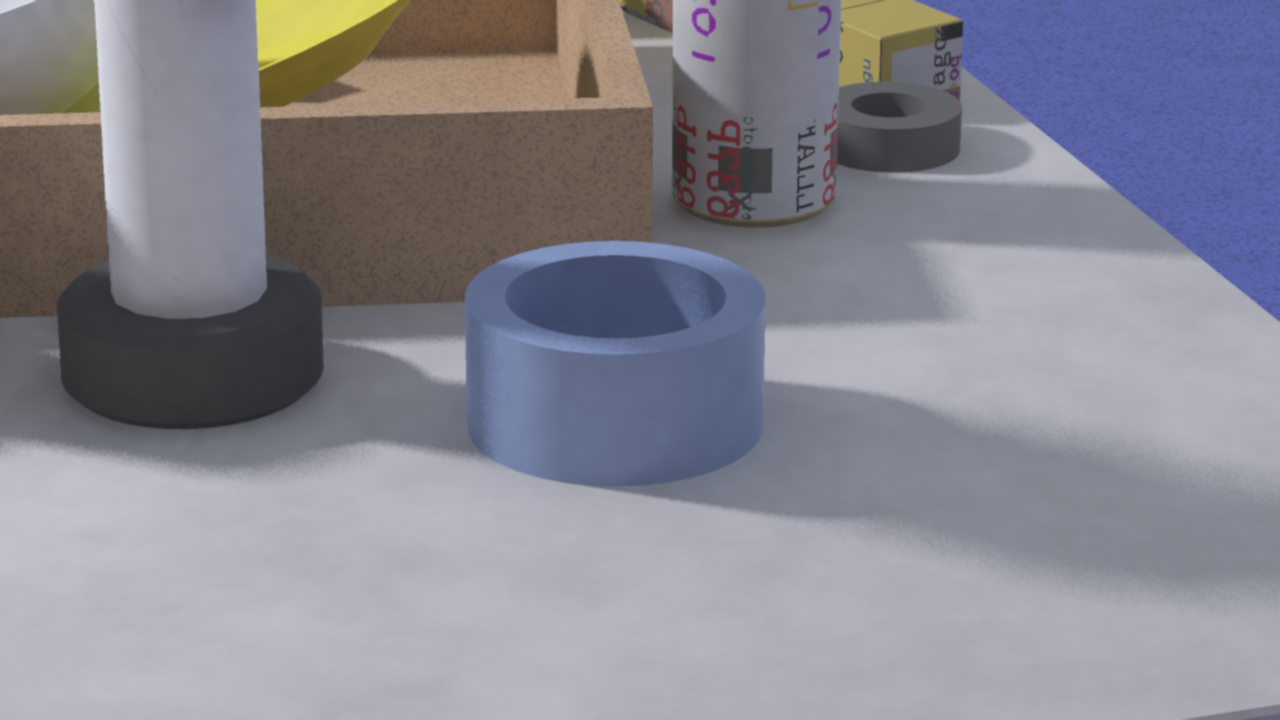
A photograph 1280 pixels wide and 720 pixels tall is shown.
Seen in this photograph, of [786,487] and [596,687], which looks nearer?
[596,687]

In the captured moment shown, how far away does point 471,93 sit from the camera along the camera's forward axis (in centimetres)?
159.4

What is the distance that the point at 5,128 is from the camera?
1.337 meters

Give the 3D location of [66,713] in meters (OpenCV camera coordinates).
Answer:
(-0.169, 0.104, 1.085)

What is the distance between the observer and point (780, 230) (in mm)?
1452

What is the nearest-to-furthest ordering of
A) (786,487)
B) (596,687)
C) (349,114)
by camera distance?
(596,687) < (786,487) < (349,114)

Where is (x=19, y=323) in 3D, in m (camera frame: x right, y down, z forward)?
(-0.229, -0.013, 1.360)

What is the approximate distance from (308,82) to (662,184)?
164 millimetres

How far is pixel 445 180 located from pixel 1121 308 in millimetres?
257

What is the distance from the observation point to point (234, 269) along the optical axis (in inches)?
50.16

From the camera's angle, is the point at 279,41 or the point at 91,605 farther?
the point at 279,41

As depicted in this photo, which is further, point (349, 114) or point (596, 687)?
point (349, 114)

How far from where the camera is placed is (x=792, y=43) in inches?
56.02

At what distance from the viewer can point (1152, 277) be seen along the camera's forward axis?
1408mm

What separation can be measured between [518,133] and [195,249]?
0.150 meters

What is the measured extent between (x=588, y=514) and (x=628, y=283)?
0.118 meters

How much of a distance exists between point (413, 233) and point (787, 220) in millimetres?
165

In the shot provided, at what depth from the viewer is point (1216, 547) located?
119.1cm

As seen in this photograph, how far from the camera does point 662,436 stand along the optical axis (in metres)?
1.228

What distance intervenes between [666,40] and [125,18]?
0.475 meters

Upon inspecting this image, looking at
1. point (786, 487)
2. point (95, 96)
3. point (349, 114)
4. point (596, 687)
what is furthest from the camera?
point (95, 96)

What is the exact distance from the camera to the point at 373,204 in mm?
1363

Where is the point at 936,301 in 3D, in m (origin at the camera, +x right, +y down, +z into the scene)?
(0.111, -0.022, 1.384)
